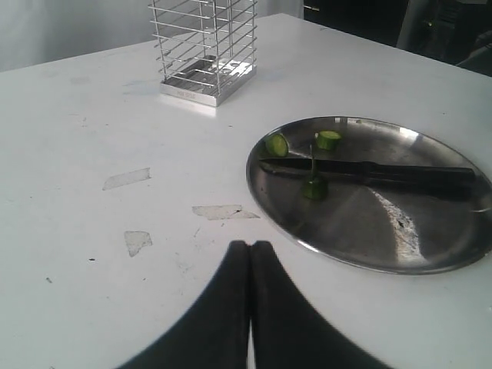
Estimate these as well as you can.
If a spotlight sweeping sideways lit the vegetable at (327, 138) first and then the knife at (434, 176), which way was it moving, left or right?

right

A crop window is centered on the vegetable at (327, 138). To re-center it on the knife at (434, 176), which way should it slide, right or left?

right

